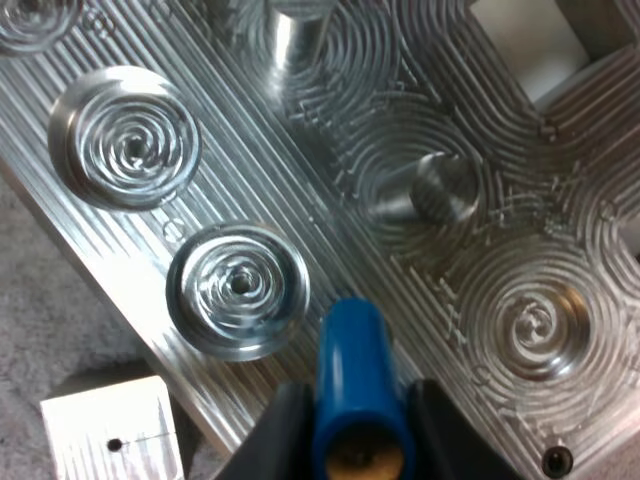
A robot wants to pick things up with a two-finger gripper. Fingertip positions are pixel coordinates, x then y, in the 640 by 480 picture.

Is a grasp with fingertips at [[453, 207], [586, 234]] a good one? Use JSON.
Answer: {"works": false, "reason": "finger_hits_object"}

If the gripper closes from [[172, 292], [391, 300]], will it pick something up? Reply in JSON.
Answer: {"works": false, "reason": "misses"}

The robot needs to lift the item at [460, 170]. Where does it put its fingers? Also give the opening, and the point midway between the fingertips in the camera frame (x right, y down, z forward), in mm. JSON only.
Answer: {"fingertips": [[397, 126], [425, 264]], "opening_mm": 38, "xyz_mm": [23, -15, 166]}

